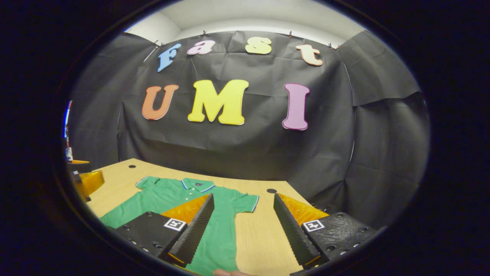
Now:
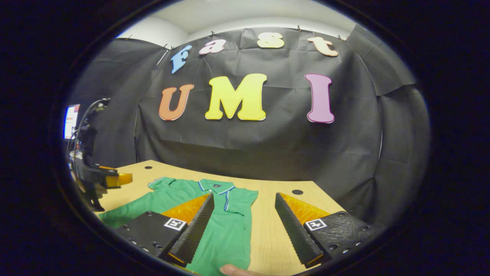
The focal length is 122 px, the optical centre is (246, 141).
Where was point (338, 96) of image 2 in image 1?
[314, 105]
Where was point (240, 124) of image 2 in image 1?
[221, 127]
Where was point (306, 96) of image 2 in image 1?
[283, 104]
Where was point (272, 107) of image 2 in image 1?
[251, 113]
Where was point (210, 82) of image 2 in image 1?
[195, 84]
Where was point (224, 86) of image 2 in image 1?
[207, 90]
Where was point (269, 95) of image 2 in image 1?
[249, 101]
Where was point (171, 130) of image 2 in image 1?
[154, 130]
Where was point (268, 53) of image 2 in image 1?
[254, 59]
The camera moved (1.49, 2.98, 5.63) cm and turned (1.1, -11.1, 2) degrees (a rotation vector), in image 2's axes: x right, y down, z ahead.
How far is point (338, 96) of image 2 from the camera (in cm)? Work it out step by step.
Same point in image 1: (314, 105)
Lens distortion: too large to triangulate
Depth by eye ≈ 50.6 cm
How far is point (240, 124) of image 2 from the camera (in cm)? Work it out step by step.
Same point in image 1: (221, 127)
Lens distortion: small
Without the rotation = (221, 127) rotated by (-1.1, 11.1, -2) degrees = (245, 130)
Disparity in y = 130 − 124 = 6 px, too small to triangulate
Depth by eye ≈ 65.0 cm
